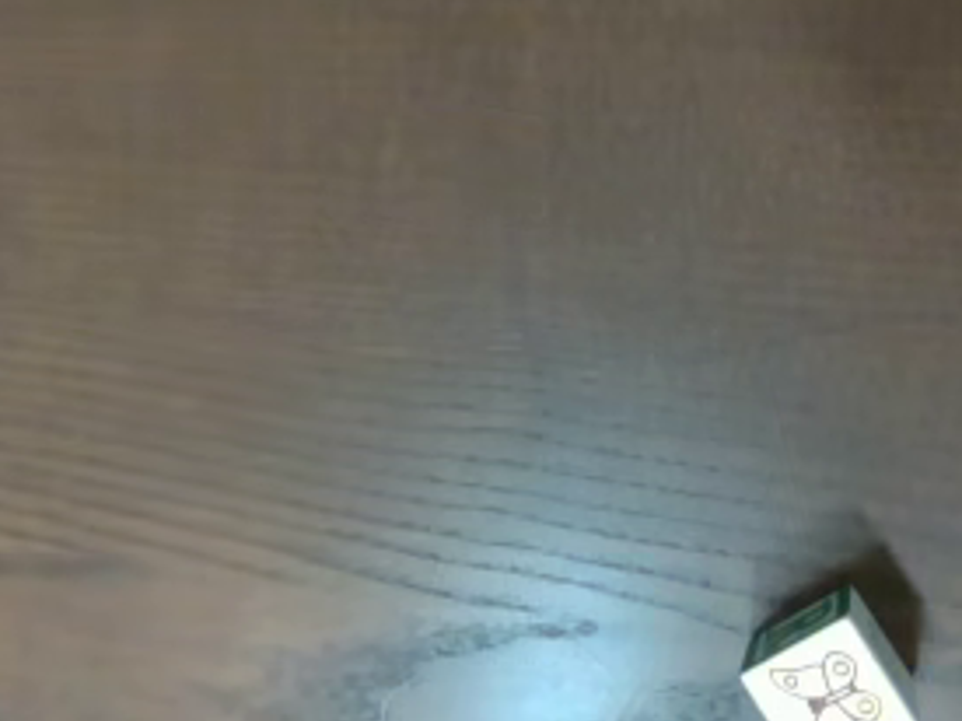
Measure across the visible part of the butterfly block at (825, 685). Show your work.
True size ≈ 3.3 cm
Endpoints: (765, 716), (893, 652)
Size in pixels = √((893 - 765)² + (716 - 652)²) = 143 px
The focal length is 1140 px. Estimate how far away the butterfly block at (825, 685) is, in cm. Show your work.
Depth = focal length × true size / size in pixels = 1140 × 3.3 / 143 = 26.3 cm
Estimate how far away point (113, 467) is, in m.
0.332
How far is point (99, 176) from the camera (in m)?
0.315
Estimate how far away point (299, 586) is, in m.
0.325
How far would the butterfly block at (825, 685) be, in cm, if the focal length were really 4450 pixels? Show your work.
Depth = focal length × true size / size in pixels = 4450 × 3.3 / 143 = 102.7 cm
